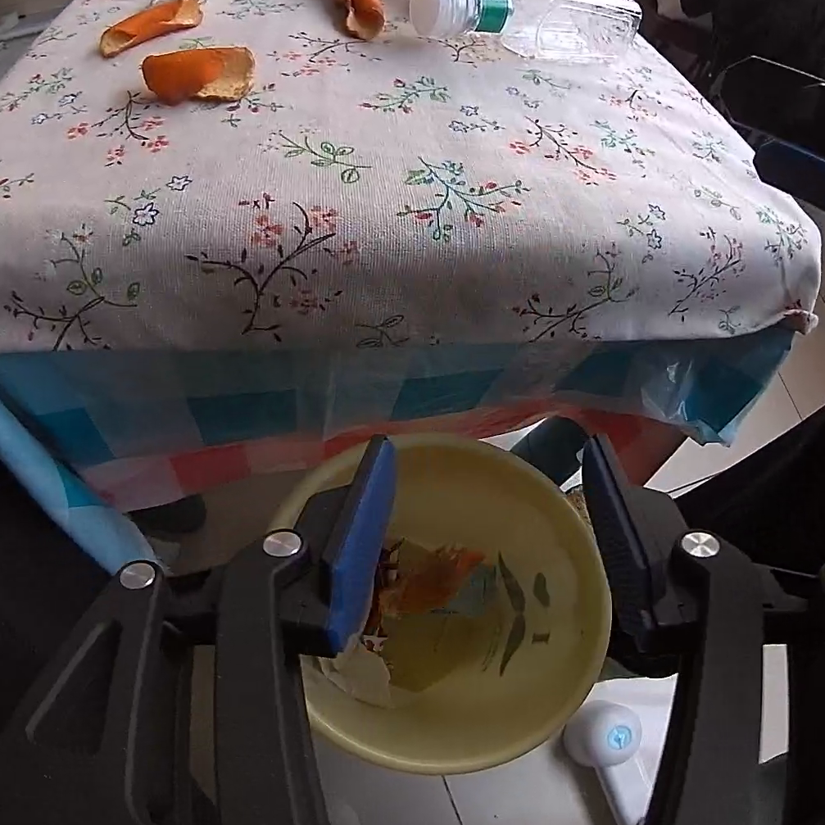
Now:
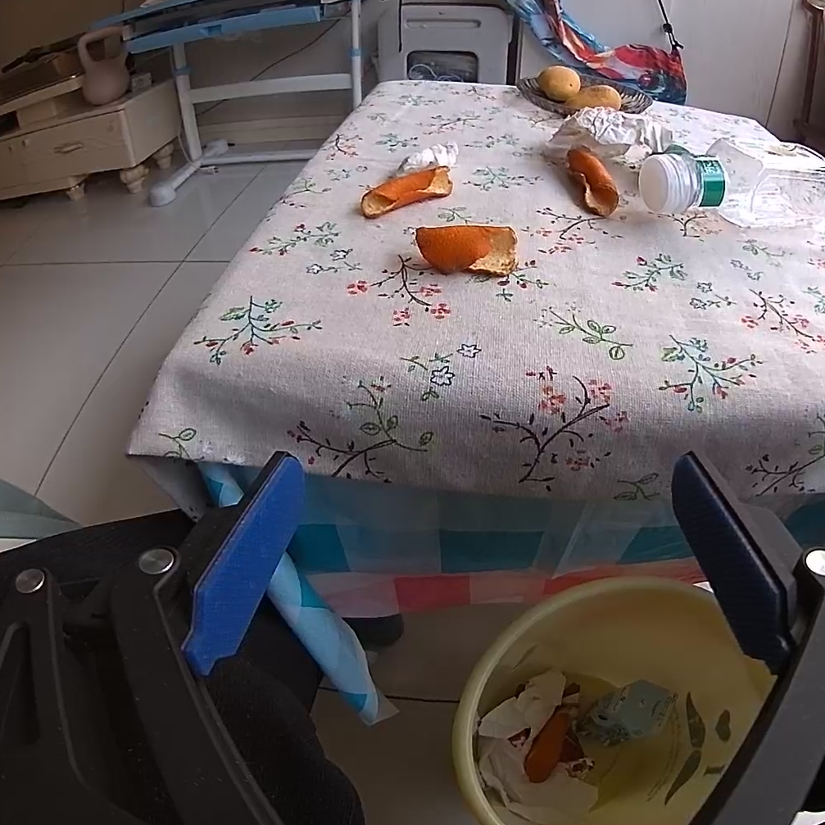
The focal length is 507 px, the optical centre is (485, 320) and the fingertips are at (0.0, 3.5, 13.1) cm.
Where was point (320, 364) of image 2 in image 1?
[27, 221]
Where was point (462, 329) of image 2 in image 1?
[176, 161]
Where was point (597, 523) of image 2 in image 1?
[352, 375]
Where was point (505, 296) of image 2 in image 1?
[232, 122]
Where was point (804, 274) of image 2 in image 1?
[592, 107]
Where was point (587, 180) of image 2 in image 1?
[351, 4]
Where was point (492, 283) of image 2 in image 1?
[220, 110]
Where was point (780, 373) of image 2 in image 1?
[551, 202]
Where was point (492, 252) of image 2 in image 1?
[224, 76]
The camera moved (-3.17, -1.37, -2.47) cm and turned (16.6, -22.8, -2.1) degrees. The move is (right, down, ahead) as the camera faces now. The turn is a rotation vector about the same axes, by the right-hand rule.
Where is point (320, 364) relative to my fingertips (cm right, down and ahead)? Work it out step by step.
Same point in image 1: (27, 221)
Lens distortion: too large to triangulate
Estimated depth: about 19.9 cm
Right of the camera: about -6.8 cm
Down from the camera: about 1.8 cm
From the fingertips = (right, down, depth) - fingertips = (-6.8, 1.8, 19.9) - (0.0, 3.5, 13.1) = (-6.8, -1.7, 6.8) cm
Is that point where the fingertips would close? no
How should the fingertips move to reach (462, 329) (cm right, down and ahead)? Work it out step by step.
Same point in image 1: (176, 161)
Lens distortion: too large to triangulate
Estimated depth: about 22.2 cm
Right of the camera = (x - centre x) * depth / focal length = (462 - 485) * 22.2 / 507 = -1.0 cm
Down from the camera = (y - centre y) * depth / focal length = (329 - 320) * 22.2 / 507 = 0.4 cm
From the fingertips = (right, down, depth) - fingertips = (-1.0, 0.4, 22.2) - (0.0, 3.5, 13.1) = (-1.0, -3.1, 9.1) cm
Is that point where the fingertips would close? no
